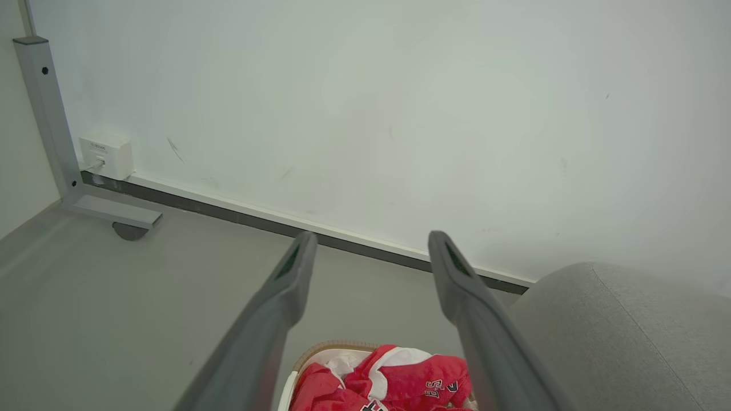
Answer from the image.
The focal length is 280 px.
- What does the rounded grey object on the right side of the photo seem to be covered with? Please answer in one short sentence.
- It seems to be covered with woven fabric.
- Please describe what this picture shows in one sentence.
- Two grey gripper fingers extend over a light-coloured container holding red and white fabric on a grey floor, with a white wall behind, a metal frame on the left and a rounded grey upholstered object on the right.
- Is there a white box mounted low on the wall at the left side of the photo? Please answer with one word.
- Yes
- Could you check if the clothing at 394,382 is closer to the camera than 66 cm? (Y/N)
- Y
- From where the camera sits, does the spot at 153,358 lie nearer than the spot at 262,202? (Y/N)
- Y
